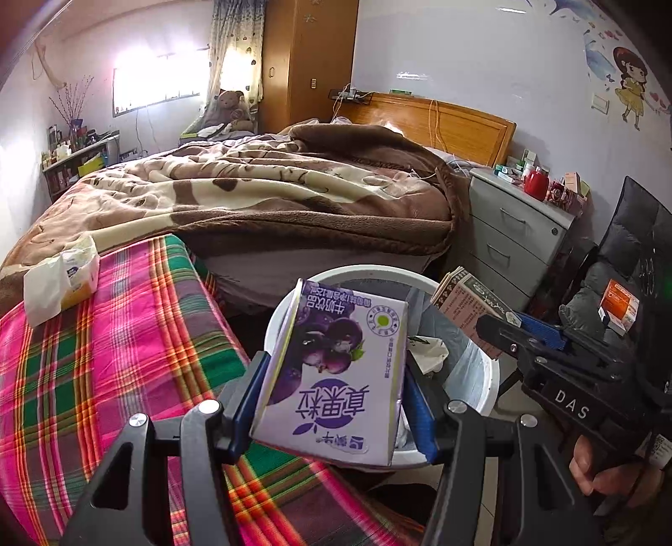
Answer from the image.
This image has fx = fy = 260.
How far off is the surface at <282, 115> from whoever took this picture?
a) 172 millimetres
b) 1680 millimetres
c) 368 millimetres
d) 786 millimetres
-> b
How far off is the surface at <275, 462> from whoever took this picture?
a) 153 millimetres
b) 335 millimetres
c) 32 millimetres
d) 70 millimetres
-> a
How far off is the surface at <362, 174> from whoever took this picture?
a) 809 millimetres
b) 435 millimetres
-> a
How far off is the surface at <191, 255> from whoever took this picture?
a) 279 millimetres
b) 827 millimetres
c) 575 millimetres
d) 400 millimetres
-> d
How far off is the surface at <159, 427> from whoever took this picture?
a) 22 millimetres
b) 63 millimetres
c) 37 millimetres
-> b
